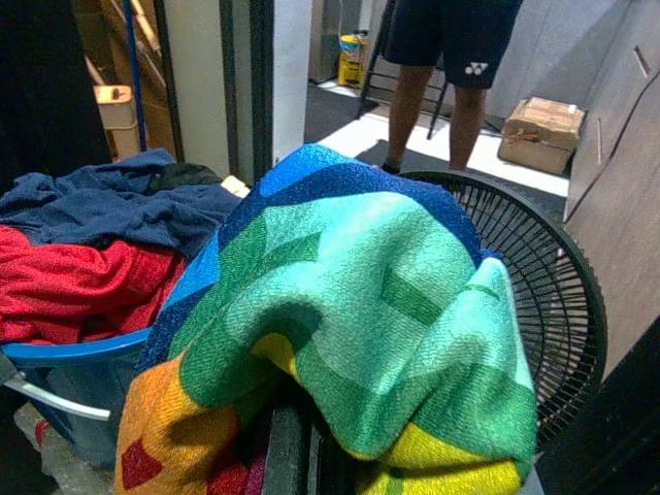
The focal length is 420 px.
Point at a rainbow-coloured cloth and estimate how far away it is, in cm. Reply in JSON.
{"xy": [347, 281], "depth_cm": 6.3}
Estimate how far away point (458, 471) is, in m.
0.065
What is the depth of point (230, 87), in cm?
114.4
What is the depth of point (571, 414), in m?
0.391
